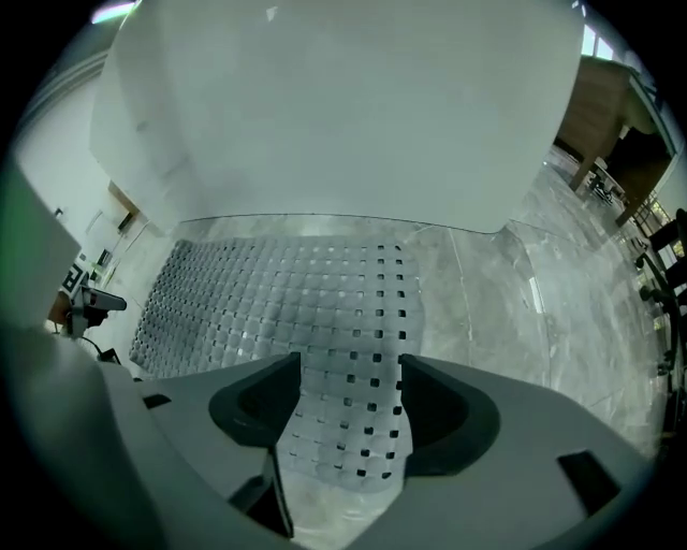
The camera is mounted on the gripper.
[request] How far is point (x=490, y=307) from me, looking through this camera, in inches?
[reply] about 7.5 in
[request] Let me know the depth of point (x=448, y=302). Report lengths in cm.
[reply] about 20.6 cm
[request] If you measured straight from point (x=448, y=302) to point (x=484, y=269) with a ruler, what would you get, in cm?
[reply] about 9.9 cm
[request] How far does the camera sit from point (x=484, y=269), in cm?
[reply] about 22.0 cm
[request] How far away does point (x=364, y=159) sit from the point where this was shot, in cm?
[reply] about 20.8 cm
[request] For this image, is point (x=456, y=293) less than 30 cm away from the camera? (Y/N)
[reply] Y
